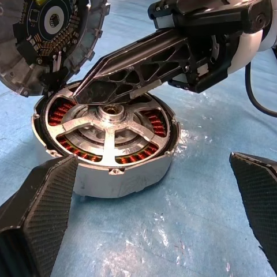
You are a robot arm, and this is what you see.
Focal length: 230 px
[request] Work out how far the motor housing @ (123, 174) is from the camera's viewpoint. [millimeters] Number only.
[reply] 114
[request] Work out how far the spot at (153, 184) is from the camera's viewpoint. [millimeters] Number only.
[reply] 149
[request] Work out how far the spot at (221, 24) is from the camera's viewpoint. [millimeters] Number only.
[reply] 121
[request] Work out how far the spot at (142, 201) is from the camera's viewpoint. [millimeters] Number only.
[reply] 138
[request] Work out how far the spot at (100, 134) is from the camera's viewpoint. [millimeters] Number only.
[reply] 130
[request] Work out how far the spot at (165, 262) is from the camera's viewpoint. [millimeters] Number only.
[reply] 112
